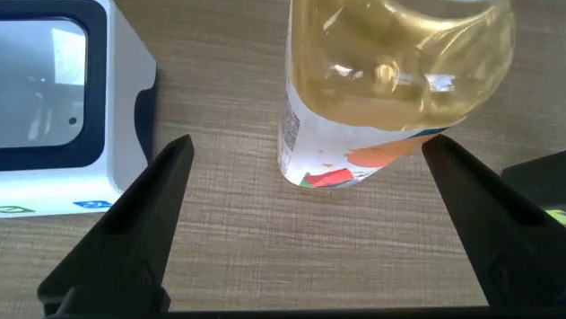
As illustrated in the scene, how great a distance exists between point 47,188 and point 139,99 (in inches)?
3.07

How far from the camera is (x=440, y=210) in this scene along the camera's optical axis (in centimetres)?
25.6

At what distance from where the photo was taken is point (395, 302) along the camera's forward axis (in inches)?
9.08

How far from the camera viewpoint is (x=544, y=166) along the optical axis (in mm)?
221

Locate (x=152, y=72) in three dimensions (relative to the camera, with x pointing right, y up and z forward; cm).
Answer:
(-10.3, 6.9, 22.9)

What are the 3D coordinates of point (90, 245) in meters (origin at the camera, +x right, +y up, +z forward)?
(-0.049, -0.022, 0.073)

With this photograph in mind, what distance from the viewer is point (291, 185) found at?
24.9cm

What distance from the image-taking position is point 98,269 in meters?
0.068

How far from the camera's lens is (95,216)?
0.226 meters

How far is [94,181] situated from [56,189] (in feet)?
0.074

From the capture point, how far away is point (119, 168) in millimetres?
171

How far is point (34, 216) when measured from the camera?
0.220m

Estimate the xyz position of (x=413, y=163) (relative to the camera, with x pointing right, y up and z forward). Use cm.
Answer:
(11.7, -0.3, 26.2)

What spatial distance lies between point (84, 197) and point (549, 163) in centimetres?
32.6

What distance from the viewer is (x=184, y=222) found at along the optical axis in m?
0.231
